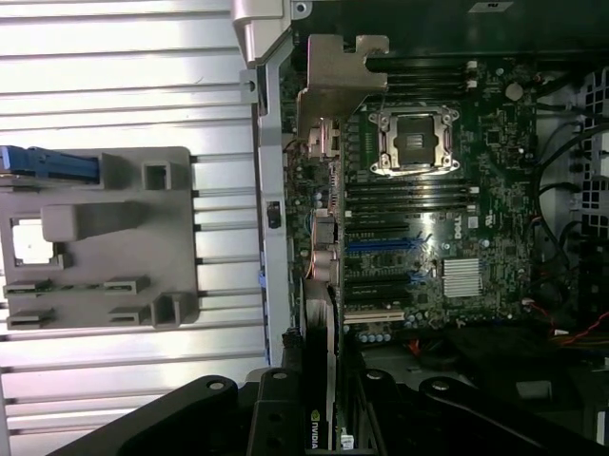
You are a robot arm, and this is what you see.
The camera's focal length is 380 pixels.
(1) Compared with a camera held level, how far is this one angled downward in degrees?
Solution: 85
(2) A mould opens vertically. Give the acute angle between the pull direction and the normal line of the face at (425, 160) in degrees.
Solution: 3
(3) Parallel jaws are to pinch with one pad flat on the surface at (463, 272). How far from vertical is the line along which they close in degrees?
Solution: 2
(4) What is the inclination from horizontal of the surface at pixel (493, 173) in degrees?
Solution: 1
